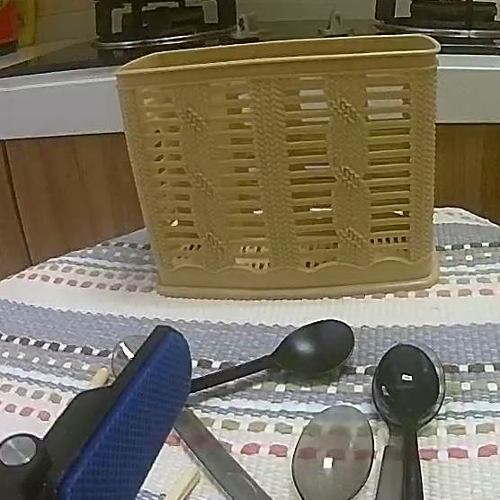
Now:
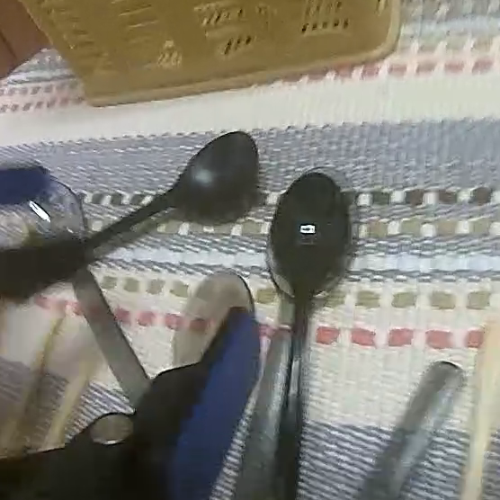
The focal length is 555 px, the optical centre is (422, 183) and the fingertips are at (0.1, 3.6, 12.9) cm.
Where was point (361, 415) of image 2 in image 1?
out of view
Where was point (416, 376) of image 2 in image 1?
out of view
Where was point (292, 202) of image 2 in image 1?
[390, 361]
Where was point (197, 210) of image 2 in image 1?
[294, 373]
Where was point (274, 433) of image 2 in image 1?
out of view
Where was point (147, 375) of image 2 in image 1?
[261, 490]
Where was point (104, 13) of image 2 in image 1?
[218, 209]
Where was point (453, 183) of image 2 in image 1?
out of view
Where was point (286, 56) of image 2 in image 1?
[357, 276]
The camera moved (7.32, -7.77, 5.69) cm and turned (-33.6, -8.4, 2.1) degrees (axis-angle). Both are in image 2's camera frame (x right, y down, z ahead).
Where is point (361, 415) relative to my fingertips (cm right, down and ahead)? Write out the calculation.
Same point in image 1: out of view, so can't triangulate
Depth: about 17.1 cm
Right of the camera: about -2.0 cm
Down from the camera: about 7.7 cm
Offset = (right, down, depth) - fingertips = (-2.0, 7.7, 17.1) - (0.1, 3.6, 12.9) = (-2.1, 4.1, 4.2) cm
If I closed now, would that point be between the fingertips? no
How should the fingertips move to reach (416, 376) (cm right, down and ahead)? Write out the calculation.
Same point in image 1: out of view, so can't triangulate
Depth: about 17.7 cm
Right of the camera: about -0.2 cm
Down from the camera: about 6.4 cm
Offset = (right, down, depth) - fingertips = (-0.2, 6.4, 17.7) - (0.1, 3.6, 12.9) = (-0.3, 2.8, 4.8) cm
If I closed now, would that point be between the fingertips? no
